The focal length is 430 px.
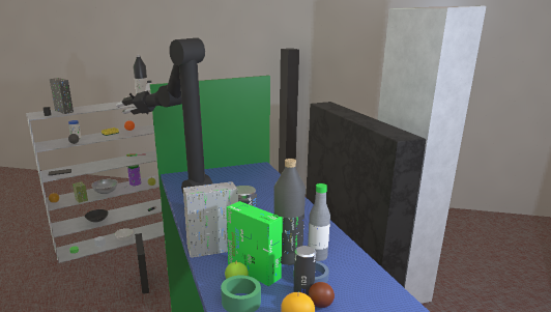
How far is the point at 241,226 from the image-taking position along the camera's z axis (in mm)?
1172

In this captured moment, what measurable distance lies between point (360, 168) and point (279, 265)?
46.76 inches

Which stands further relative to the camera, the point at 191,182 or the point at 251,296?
the point at 191,182

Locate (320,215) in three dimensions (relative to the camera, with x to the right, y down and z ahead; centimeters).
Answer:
(12.7, 17.0, 125.3)

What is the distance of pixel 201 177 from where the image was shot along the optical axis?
1.49 metres

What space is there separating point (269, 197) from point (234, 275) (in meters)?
0.63

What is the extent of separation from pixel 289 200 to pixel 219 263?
29.2 cm

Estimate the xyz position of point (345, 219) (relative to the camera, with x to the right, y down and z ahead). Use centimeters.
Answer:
(38.7, 35.7, 246.9)

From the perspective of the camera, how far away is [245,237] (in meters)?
1.17

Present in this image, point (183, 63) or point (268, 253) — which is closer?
point (268, 253)

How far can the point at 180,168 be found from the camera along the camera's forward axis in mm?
1994

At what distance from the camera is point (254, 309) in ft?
3.47

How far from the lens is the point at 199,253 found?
1.29 m

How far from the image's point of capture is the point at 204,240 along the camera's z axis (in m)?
1.28

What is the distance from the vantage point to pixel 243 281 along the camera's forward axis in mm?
1118

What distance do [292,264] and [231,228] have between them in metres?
0.22

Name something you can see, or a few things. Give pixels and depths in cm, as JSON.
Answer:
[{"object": "box", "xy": [207, 217], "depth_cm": 126.5}, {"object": "bottle", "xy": [290, 209], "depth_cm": 121.2}, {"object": "ball", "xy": [321, 294], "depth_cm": 105.7}]

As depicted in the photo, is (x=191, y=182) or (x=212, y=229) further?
(x=191, y=182)
